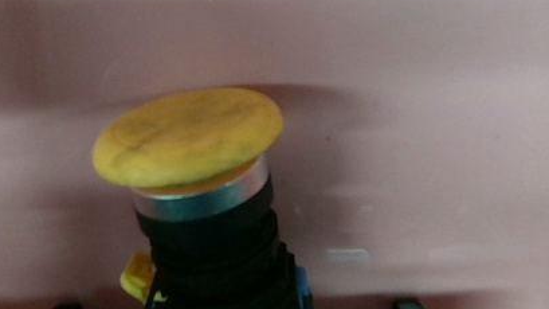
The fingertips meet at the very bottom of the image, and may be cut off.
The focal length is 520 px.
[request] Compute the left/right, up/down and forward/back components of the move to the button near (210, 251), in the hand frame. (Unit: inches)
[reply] 0.1 inches left, then 1.5 inches up, then 2.1 inches back
